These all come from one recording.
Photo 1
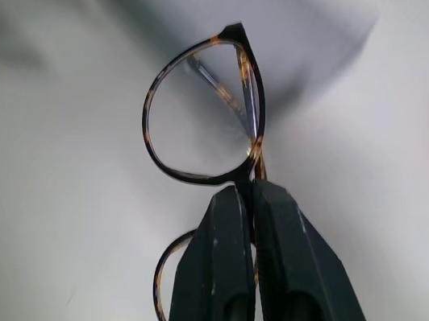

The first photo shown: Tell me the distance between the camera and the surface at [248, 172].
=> 106 mm
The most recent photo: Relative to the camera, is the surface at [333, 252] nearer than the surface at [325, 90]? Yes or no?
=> yes
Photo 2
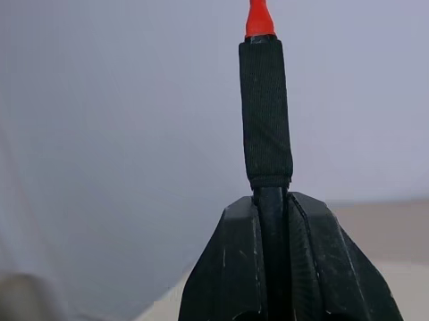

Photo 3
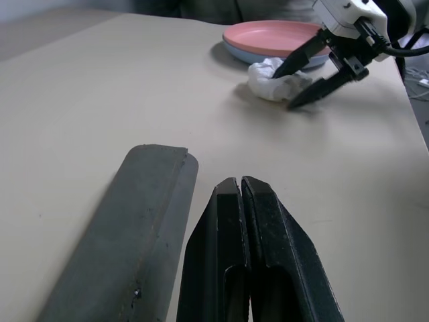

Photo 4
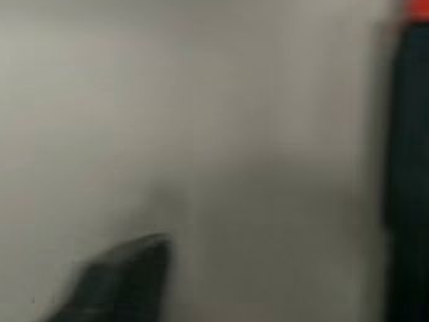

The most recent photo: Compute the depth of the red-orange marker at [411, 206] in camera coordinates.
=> 99 mm
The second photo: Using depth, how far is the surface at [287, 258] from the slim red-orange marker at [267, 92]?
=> 46 mm
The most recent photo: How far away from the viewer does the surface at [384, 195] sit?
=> 102 mm
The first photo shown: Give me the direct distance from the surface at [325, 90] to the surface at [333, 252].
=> 188 mm
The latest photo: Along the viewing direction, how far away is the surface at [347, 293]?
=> 100 mm
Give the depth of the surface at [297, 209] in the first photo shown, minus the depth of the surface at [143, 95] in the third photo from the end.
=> -730 mm
